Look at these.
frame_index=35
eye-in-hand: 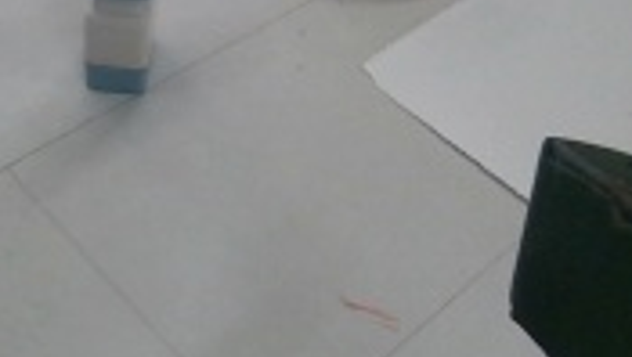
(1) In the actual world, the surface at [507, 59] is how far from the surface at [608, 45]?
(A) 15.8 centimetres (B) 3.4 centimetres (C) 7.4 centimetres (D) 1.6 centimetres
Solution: (B) 3.4 centimetres
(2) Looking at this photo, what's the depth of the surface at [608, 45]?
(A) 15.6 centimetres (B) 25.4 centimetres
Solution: (B) 25.4 centimetres
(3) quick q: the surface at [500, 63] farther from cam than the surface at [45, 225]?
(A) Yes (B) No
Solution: (A) Yes
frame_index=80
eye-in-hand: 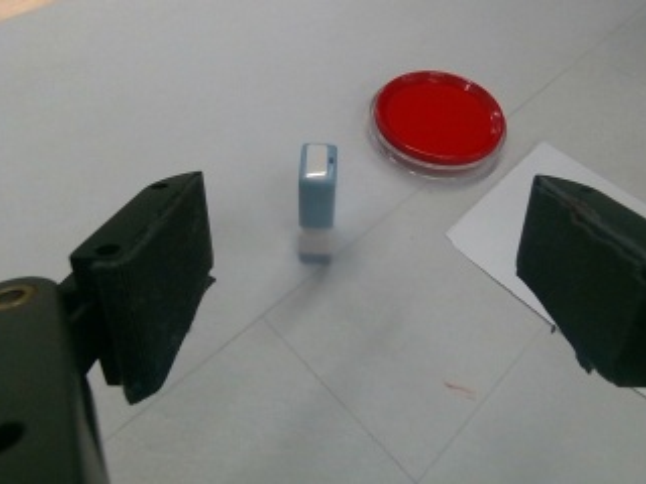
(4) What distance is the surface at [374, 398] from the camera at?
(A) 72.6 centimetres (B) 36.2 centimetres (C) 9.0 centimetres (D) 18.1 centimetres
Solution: (D) 18.1 centimetres
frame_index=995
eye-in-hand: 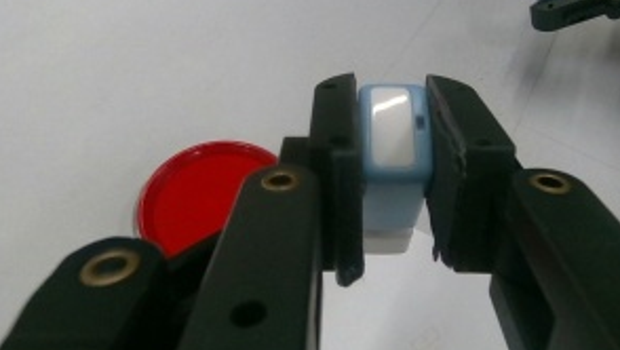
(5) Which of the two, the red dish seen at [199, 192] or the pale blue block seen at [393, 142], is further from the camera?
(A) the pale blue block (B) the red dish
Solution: (B) the red dish
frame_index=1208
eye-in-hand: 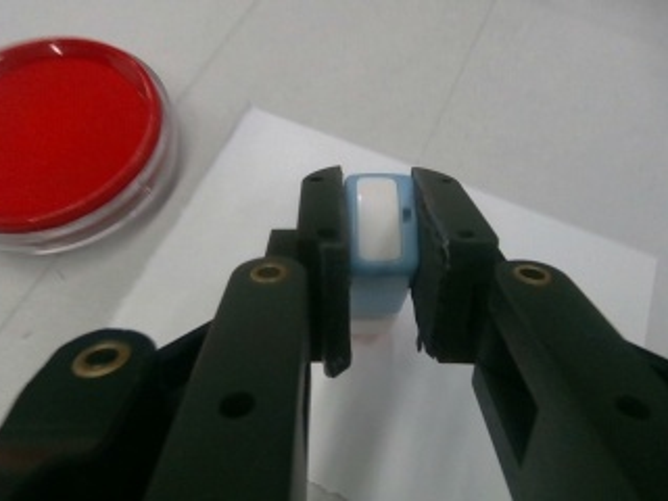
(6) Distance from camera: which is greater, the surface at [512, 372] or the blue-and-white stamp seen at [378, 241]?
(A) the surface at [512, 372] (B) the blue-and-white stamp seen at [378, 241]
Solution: (B) the blue-and-white stamp seen at [378, 241]
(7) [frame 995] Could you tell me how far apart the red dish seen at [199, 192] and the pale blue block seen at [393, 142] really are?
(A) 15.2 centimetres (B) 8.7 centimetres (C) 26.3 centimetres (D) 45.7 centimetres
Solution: (A) 15.2 centimetres
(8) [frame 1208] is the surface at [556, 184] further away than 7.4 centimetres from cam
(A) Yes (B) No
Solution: (A) Yes
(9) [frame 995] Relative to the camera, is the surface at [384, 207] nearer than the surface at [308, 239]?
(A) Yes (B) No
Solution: (B) No
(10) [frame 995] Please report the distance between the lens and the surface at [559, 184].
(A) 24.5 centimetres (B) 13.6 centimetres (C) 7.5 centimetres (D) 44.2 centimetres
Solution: (C) 7.5 centimetres
